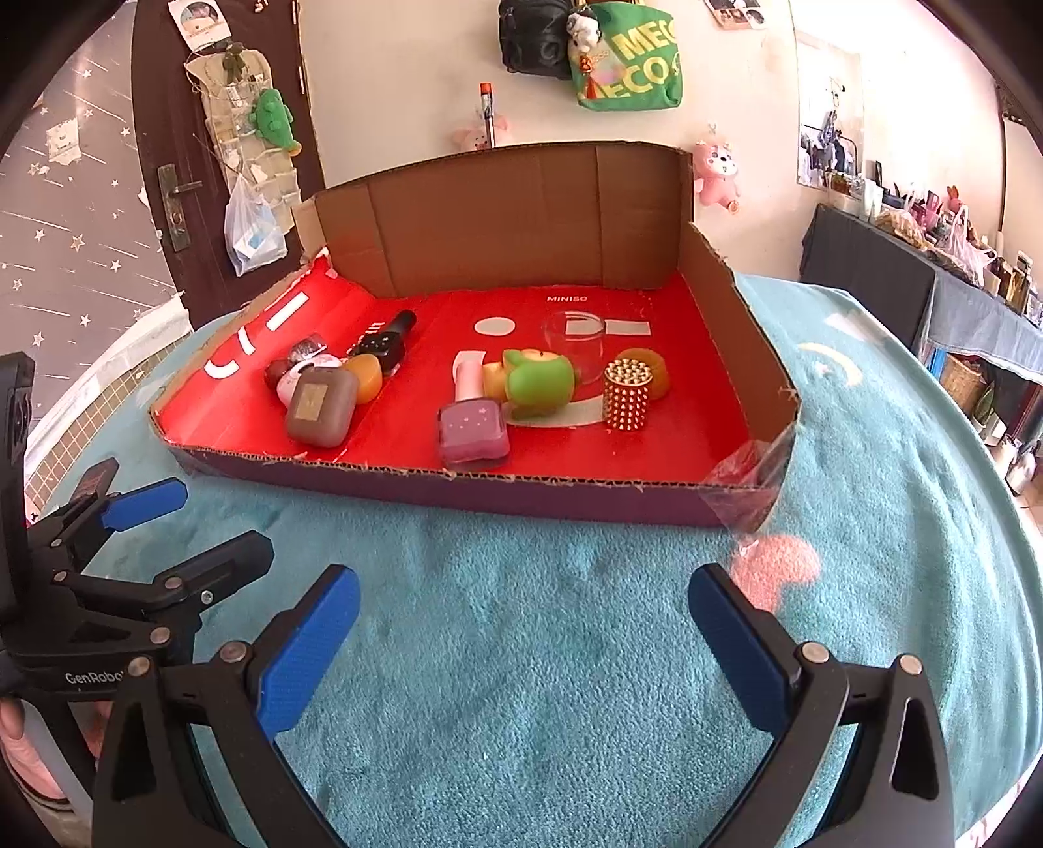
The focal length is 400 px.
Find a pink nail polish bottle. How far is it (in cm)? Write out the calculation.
Location: (472, 431)
Edges: (438, 419), (501, 411)
Size in the image = √((501 - 438)² + (419 - 411)²) = 64 px
True size ≈ 3.2 cm
Distance = focal length × true size / size in the image = 400 × 3.2 / 64 = 20.0 cm
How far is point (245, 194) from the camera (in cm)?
76.5
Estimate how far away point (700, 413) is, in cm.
20.1
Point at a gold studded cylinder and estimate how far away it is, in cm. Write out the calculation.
Location: (628, 378)
Edges: (621, 430), (630, 359)
Size in the image = √((630 - 621)² + (430 - 359)²) = 72 px
True size ≈ 3.8 cm
Distance = focal length × true size / size in the image = 400 × 3.8 / 72 = 21.1 cm
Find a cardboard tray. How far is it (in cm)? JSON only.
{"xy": [457, 239], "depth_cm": 33.3}
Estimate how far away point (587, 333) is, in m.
0.288
